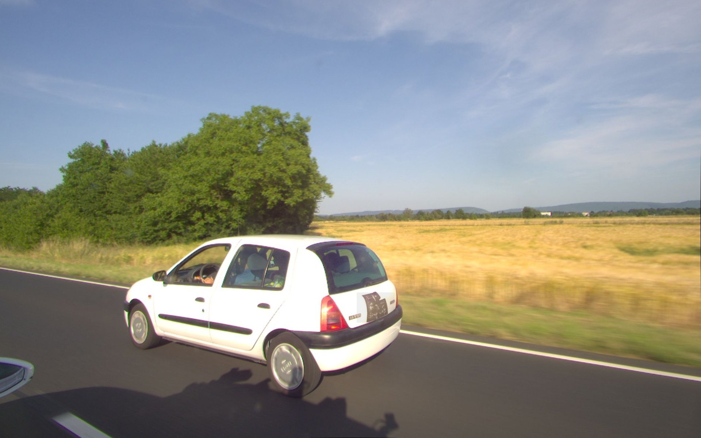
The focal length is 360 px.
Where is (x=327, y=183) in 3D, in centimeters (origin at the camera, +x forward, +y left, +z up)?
(3039, 198, 343)

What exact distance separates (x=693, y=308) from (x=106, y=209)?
41.3 metres

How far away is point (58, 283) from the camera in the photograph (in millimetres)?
9877

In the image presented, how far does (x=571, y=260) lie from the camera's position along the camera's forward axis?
604 inches

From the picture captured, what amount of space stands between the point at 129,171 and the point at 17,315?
3087cm

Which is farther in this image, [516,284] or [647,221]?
[647,221]

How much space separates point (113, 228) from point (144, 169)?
769 cm

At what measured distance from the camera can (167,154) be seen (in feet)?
115

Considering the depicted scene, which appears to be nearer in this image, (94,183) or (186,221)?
(186,221)

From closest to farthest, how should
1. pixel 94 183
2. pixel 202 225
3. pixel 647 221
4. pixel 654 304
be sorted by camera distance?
pixel 654 304, pixel 202 225, pixel 94 183, pixel 647 221

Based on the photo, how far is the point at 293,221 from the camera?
38.5 m

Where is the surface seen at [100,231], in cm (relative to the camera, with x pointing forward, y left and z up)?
(2731, 1908, -39)

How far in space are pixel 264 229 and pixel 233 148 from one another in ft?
25.5

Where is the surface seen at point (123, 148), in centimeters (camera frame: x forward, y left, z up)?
(3960, 2517, 816)

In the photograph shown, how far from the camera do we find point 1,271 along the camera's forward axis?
41.3 feet

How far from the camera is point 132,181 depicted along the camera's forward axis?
106ft

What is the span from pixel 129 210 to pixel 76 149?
12.9 metres

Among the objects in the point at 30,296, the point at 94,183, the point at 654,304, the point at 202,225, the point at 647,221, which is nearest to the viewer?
the point at 654,304

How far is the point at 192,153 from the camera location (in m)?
30.1

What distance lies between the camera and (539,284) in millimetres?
8075

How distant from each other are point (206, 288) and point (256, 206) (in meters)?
27.4

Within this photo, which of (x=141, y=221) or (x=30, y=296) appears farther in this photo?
(x=141, y=221)

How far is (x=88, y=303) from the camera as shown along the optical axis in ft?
24.0
